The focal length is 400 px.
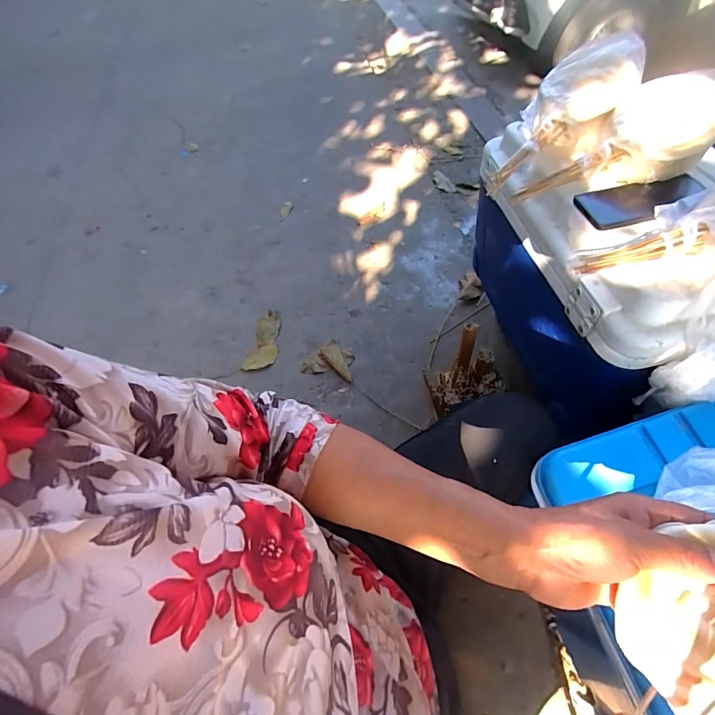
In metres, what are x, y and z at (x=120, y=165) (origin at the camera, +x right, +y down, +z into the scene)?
(-0.948, -0.775, 1.619)

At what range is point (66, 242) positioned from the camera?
4.847 feet

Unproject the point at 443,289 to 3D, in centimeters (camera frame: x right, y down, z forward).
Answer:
(26.0, -20.8, 117.8)

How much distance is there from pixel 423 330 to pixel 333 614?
91.5 cm

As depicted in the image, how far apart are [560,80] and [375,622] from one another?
717 millimetres

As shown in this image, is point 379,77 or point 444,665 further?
point 379,77

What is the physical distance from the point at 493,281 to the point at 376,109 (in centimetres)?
135.3

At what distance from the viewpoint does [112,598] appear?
165 mm

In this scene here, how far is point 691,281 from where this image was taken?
1.378 feet

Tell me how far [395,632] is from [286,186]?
148.6cm

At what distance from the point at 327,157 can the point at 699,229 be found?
1449 millimetres

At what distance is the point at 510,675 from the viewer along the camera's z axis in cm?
68.4

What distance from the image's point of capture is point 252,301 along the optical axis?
1.213 m

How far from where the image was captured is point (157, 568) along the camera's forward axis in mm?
181

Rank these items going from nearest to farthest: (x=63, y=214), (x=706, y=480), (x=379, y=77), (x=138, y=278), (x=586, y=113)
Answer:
(x=706, y=480) < (x=586, y=113) < (x=138, y=278) < (x=63, y=214) < (x=379, y=77)

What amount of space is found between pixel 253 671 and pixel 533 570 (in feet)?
0.547

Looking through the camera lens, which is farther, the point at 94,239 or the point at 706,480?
the point at 94,239

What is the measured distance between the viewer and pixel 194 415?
0.857 ft

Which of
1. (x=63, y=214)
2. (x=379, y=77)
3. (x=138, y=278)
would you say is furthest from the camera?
(x=379, y=77)

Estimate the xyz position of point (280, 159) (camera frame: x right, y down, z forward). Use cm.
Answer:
(-30.5, -79.4, 157.5)

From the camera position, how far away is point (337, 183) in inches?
59.73

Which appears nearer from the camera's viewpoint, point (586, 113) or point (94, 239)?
point (586, 113)

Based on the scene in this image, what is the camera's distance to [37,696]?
5.52 inches
